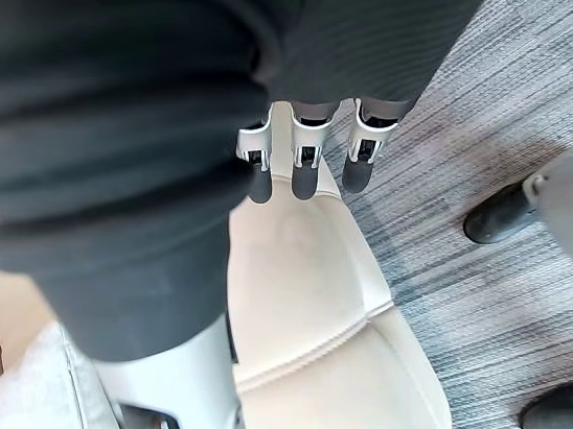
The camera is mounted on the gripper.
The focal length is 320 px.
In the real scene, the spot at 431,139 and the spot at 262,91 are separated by 54.8 centimeters, point to point.
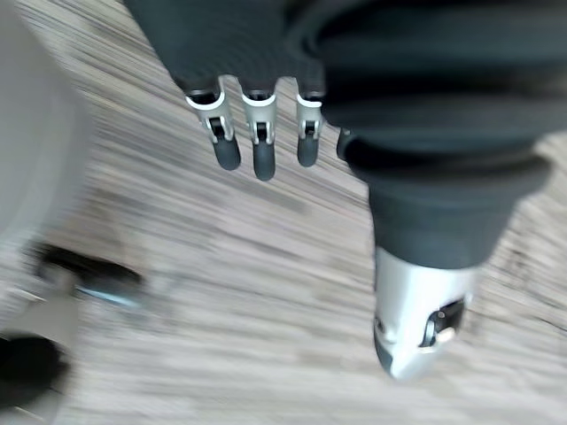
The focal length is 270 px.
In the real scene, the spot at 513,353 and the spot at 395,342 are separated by 140.2 centimeters, point to point.
